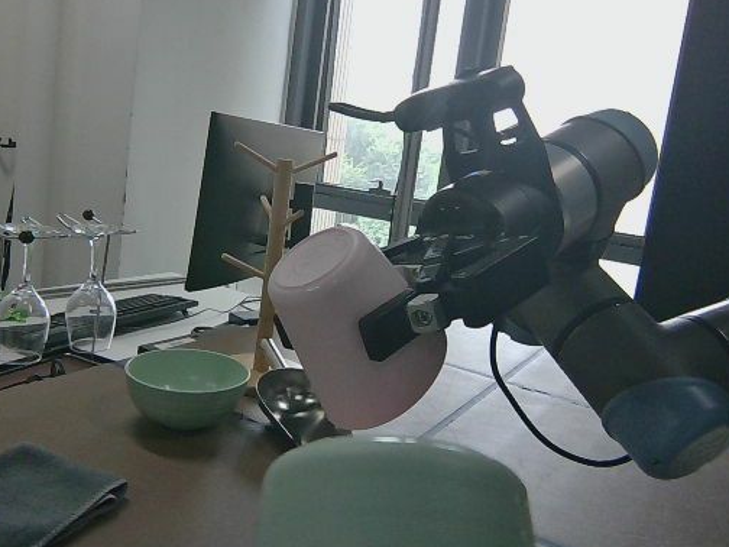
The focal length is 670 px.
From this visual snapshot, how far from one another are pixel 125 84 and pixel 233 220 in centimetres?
137.2

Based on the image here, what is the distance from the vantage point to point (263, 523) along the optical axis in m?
0.127

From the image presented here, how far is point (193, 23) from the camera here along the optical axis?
2504 millimetres

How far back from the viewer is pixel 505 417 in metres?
0.901

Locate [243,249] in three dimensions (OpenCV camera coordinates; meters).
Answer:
(-0.232, -0.046, 1.281)

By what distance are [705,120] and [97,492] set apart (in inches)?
85.02

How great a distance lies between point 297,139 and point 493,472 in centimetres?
134.0

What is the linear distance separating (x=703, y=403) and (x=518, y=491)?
33.2 centimetres

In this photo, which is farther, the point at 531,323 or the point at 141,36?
the point at 141,36

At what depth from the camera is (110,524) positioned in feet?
1.742

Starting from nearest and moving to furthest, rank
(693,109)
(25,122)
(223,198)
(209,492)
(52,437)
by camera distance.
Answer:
1. (209,492)
2. (52,437)
3. (223,198)
4. (693,109)
5. (25,122)

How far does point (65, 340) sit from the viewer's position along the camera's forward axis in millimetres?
1162

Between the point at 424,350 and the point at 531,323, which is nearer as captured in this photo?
the point at 424,350

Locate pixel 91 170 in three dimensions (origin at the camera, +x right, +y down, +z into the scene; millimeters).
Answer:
(-1005, -381, 2426)

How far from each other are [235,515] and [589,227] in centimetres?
36.8

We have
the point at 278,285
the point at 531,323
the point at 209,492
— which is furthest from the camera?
the point at 209,492

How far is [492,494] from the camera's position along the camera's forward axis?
0.130m

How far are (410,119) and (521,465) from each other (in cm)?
49.0

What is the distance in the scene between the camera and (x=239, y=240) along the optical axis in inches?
49.59

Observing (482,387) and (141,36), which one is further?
(141,36)

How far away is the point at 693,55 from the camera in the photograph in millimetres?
2142

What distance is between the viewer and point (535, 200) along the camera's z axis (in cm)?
39.6

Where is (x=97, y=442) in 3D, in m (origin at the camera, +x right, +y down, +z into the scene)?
(-0.264, 0.167, 0.659)
